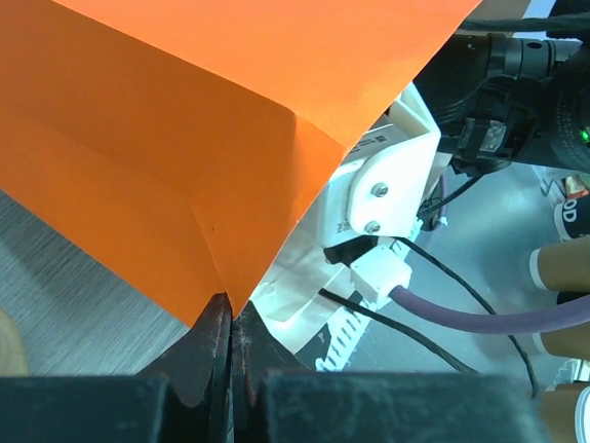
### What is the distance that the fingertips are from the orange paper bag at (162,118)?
0.063 m

